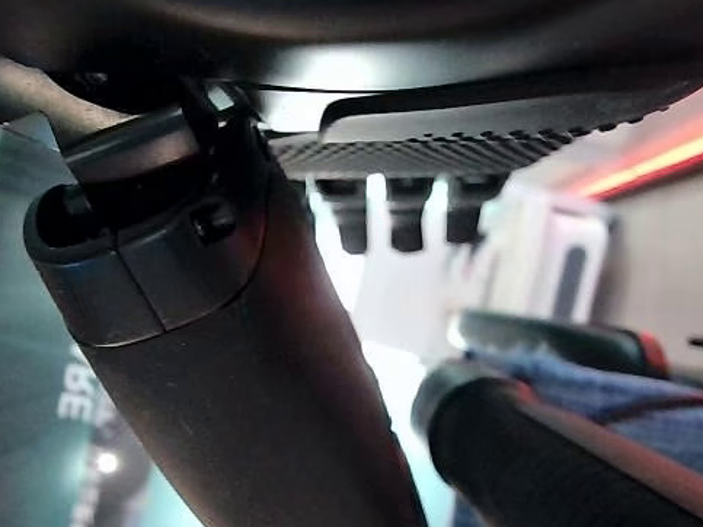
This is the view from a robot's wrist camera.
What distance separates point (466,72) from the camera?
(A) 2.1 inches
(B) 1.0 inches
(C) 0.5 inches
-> (A) 2.1 inches
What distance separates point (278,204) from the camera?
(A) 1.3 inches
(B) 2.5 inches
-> (B) 2.5 inches
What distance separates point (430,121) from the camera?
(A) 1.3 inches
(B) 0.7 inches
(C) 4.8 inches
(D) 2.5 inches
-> (D) 2.5 inches
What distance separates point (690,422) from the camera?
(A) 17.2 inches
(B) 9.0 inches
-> (B) 9.0 inches
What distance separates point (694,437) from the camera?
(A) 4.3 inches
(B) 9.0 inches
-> (B) 9.0 inches
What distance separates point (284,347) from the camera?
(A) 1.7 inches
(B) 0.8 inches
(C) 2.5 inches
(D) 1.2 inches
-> (C) 2.5 inches
